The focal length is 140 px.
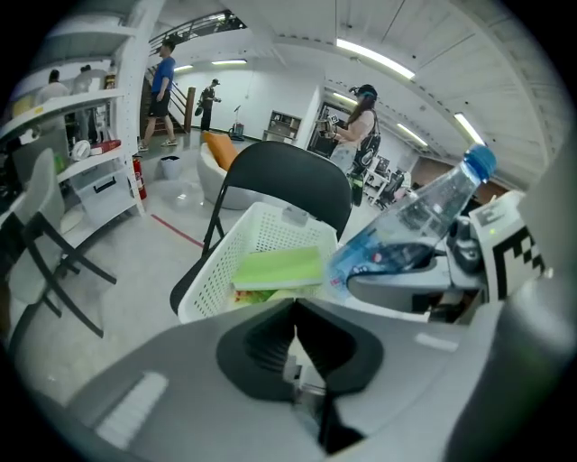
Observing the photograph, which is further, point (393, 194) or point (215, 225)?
point (393, 194)

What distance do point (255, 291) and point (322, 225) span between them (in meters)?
0.268

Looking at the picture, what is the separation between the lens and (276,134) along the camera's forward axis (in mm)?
3237

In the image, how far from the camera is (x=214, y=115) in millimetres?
3218

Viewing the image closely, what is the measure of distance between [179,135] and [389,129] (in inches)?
271.38

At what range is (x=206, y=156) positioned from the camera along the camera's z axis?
1.021 metres

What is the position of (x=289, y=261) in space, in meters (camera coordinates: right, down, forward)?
(-0.008, 0.087, 0.381)

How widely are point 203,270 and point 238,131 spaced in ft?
15.150

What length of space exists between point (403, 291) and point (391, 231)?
0.180 feet

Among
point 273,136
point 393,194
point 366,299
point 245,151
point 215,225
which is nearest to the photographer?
point 366,299

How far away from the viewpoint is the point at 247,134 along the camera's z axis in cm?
350.6

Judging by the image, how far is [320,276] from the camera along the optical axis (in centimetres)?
30.7

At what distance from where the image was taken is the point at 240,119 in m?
3.255

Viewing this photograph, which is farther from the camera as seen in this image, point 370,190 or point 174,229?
point 370,190

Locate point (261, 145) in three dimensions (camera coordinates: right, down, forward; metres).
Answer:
(-0.102, -0.281, 0.401)

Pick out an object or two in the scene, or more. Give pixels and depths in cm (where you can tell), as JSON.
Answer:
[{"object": "bottle", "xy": [407, 226]}, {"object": "basket", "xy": [225, 263], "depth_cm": 27.3}]

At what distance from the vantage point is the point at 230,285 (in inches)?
13.07

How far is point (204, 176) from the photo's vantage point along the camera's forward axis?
1049 mm
